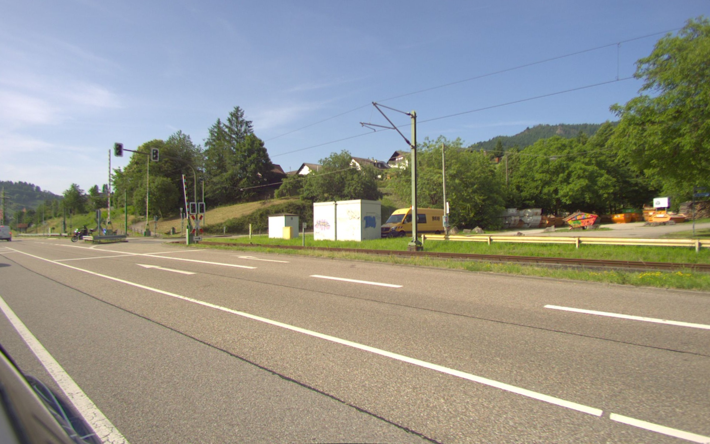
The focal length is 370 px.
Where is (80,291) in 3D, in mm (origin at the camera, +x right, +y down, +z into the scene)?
(-6675, 1687, 9141)

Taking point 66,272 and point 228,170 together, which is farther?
point 228,170

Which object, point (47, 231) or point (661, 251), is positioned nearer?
point (661, 251)

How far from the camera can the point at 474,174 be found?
4489cm

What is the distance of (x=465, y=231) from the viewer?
4471 centimetres

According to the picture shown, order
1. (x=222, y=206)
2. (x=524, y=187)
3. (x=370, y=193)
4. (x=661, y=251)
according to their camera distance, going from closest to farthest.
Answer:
1. (x=661, y=251)
2. (x=524, y=187)
3. (x=370, y=193)
4. (x=222, y=206)

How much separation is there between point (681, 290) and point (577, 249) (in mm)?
9706

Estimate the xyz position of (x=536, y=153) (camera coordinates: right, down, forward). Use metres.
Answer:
(31.15, -10.93, 61.59)

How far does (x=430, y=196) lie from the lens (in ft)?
162

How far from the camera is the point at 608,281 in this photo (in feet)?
27.5

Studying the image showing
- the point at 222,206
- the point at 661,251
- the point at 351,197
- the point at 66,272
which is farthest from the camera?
the point at 222,206

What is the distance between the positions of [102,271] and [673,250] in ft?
70.4

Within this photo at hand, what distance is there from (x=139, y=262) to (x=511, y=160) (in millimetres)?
63374

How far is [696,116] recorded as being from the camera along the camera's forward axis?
793 inches

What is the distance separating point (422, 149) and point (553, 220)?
2473cm

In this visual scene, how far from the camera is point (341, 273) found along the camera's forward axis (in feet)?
36.3

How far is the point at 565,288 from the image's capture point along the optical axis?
27.2 feet

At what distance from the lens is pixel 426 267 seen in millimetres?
11533

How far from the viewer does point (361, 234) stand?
2679 centimetres

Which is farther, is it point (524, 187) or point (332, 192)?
point (332, 192)

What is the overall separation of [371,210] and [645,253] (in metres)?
16.6

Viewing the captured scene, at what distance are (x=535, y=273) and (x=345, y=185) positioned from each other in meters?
61.3

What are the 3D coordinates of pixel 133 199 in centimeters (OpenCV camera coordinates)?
(-4682, -450, 7986)
